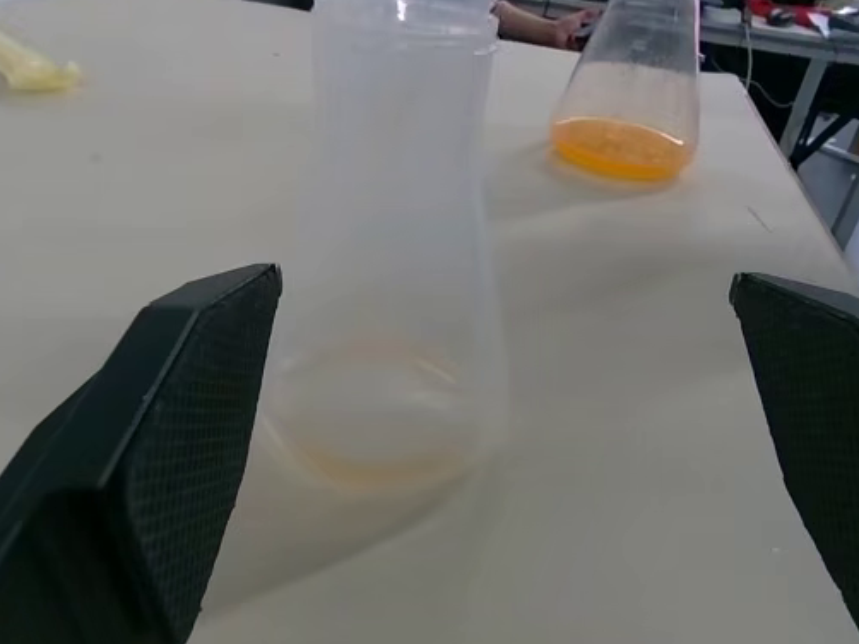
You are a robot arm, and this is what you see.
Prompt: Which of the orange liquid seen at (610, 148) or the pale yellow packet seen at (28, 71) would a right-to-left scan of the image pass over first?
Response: the orange liquid

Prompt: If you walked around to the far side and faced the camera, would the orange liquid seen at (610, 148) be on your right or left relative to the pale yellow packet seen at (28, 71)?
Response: left

